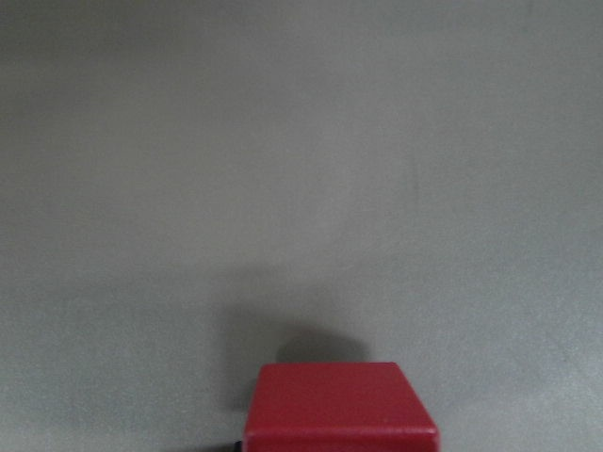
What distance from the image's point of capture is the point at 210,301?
16.6cm

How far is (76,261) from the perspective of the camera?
163mm

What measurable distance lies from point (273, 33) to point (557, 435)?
0.20 metres

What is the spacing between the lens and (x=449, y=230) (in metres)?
0.17

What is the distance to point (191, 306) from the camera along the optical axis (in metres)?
0.17

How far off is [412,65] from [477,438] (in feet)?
0.49

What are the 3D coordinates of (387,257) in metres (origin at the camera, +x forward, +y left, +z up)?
(0.171, -0.033, -0.011)

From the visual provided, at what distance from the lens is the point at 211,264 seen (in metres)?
0.17

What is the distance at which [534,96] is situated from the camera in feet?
0.57

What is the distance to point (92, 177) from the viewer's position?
6.43 inches

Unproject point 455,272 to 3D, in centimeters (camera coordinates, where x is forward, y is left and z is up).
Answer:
(17.3, -6.0, -1.7)

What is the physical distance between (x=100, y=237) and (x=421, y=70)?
0.14 meters

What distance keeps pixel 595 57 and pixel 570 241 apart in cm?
7.5

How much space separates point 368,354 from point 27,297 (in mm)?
130

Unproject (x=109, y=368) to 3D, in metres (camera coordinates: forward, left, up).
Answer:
(0.164, 0.072, -0.052)

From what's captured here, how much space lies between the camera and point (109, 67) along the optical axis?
0.16 metres

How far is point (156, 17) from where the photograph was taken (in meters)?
0.17

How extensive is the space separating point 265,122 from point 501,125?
9.3 centimetres
